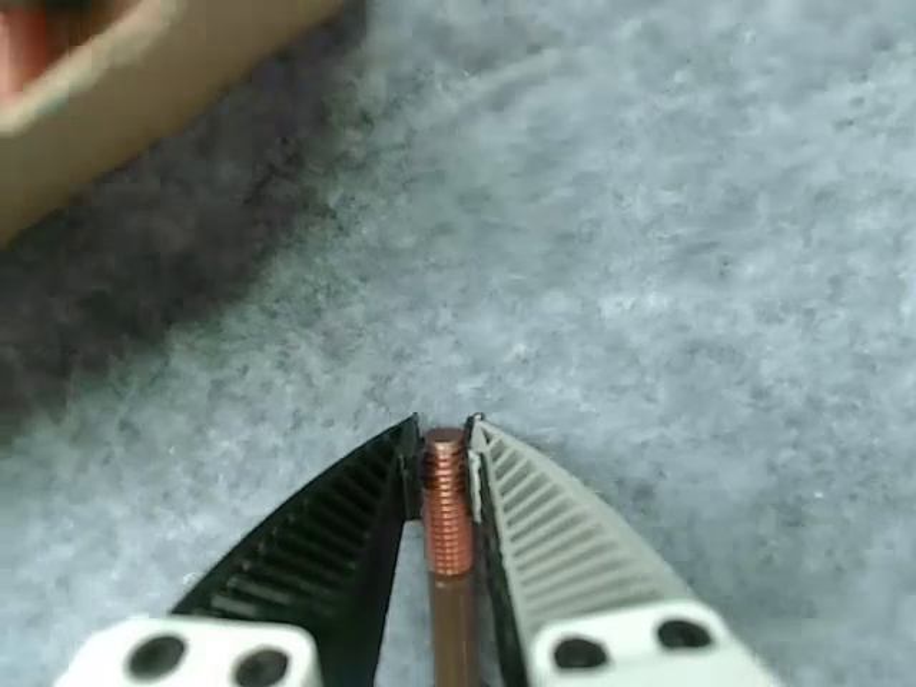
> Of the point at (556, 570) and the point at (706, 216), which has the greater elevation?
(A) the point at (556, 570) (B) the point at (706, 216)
A
